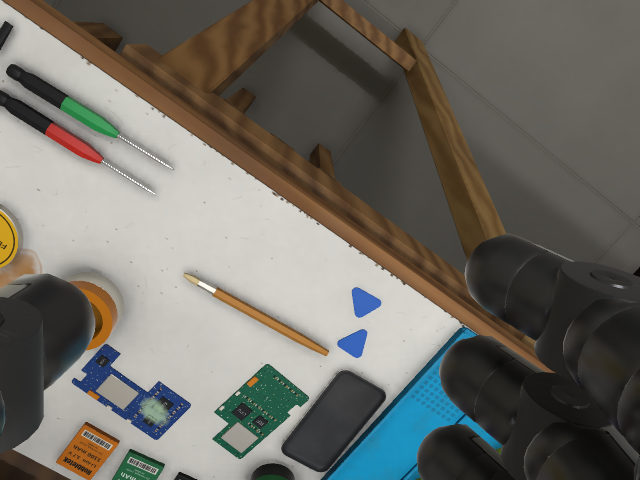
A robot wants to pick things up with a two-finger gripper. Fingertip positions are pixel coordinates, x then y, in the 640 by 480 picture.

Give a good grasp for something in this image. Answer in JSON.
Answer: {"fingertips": [[253, 335], [280, 301]]}

